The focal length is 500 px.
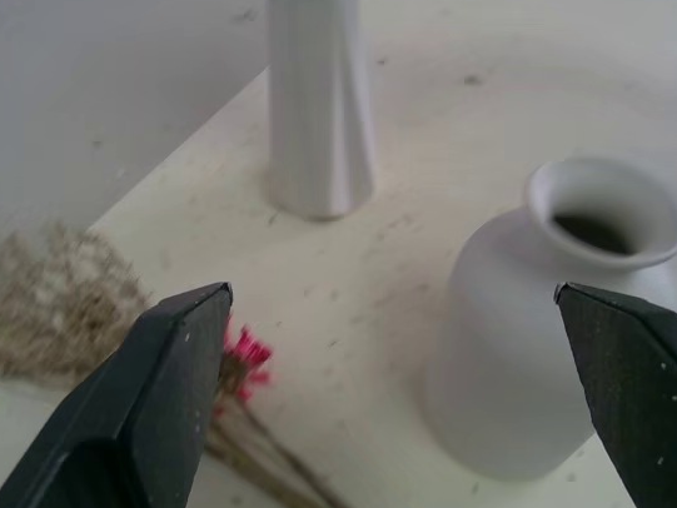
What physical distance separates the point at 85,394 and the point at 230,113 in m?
0.365

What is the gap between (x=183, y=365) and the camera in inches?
2.96

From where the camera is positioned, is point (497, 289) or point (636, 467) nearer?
point (636, 467)

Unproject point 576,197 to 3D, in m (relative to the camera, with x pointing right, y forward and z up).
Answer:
(0.079, 0.161, 0.019)

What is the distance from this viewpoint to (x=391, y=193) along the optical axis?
0.339 m

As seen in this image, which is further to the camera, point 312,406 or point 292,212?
point 292,212

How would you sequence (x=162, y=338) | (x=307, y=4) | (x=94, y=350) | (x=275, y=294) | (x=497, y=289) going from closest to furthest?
1. (x=162, y=338)
2. (x=497, y=289)
3. (x=94, y=350)
4. (x=307, y=4)
5. (x=275, y=294)

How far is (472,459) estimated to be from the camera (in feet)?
0.682

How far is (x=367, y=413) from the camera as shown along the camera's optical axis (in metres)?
0.233

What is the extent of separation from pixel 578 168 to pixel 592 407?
0.305 ft

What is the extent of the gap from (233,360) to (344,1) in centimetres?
18.2

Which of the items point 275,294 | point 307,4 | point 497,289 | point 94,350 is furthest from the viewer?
point 275,294

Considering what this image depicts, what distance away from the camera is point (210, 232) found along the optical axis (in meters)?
0.315

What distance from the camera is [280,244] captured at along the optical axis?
1.019ft

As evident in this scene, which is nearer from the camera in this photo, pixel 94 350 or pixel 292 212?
pixel 94 350

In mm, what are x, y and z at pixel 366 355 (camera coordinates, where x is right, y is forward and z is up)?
(14, 254, -53)

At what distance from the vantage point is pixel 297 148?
0.939 feet

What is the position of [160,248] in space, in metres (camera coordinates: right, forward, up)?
(-0.110, 0.305, 0.003)

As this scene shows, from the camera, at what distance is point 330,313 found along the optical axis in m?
0.274

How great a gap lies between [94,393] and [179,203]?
0.930 ft

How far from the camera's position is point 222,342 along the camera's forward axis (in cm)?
10.1

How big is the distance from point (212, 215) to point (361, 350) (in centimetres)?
13.9

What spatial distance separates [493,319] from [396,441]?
98 millimetres
